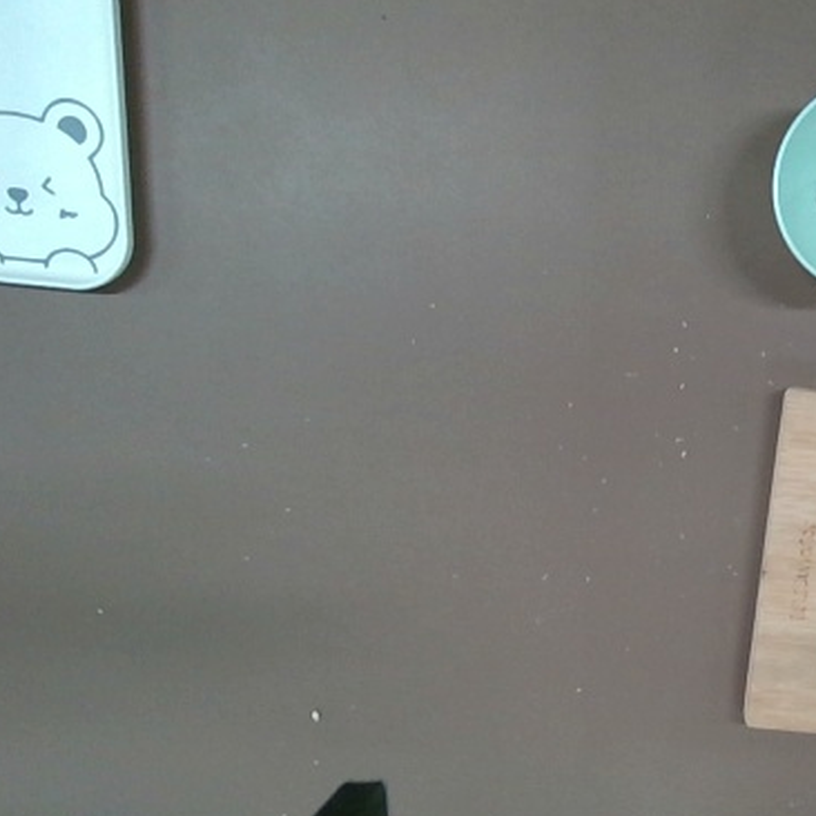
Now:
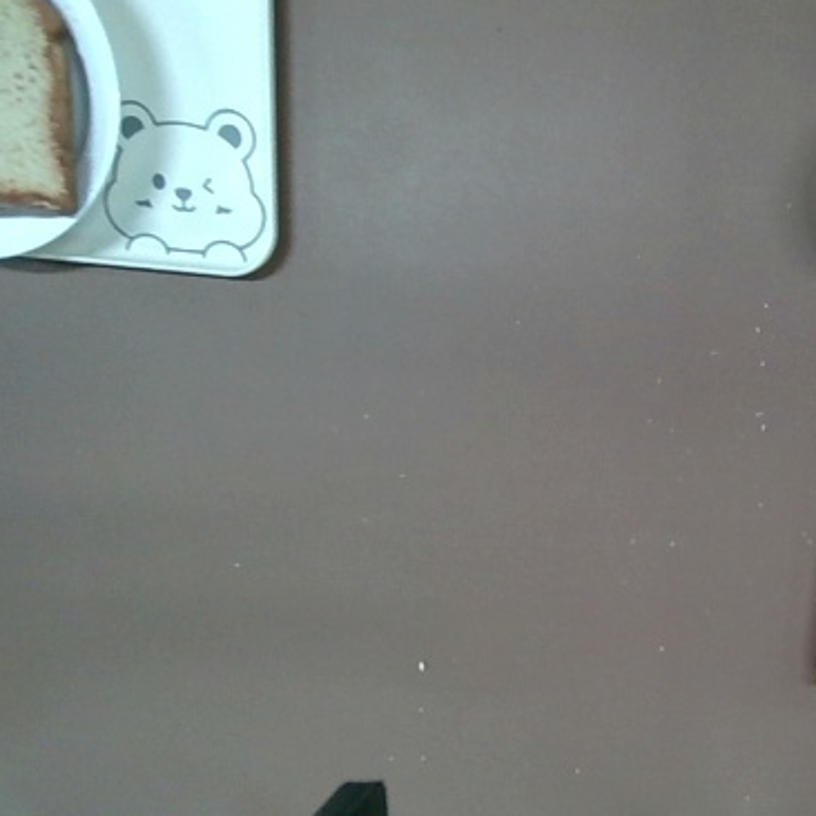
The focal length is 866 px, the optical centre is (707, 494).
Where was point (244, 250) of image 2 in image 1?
[94, 260]
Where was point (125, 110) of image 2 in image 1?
out of view
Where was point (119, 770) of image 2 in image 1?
out of view
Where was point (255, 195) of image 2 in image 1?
[104, 197]
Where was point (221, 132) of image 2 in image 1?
[62, 125]
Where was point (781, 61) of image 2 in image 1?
[697, 60]
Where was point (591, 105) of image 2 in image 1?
[490, 105]
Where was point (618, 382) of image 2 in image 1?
[526, 406]
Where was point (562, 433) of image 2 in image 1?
[465, 462]
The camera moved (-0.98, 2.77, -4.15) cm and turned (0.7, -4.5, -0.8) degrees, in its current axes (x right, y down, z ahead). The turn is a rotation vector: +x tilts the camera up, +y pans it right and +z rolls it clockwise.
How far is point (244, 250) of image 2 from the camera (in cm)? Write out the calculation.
Same point in image 1: (94, 260)
Lens distortion: too large to triangulate
Depth by eye: about 60.6 cm
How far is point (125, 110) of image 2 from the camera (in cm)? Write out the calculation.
Same point in image 1: out of view, so can't triangulate
Depth by eye: about 59.2 cm
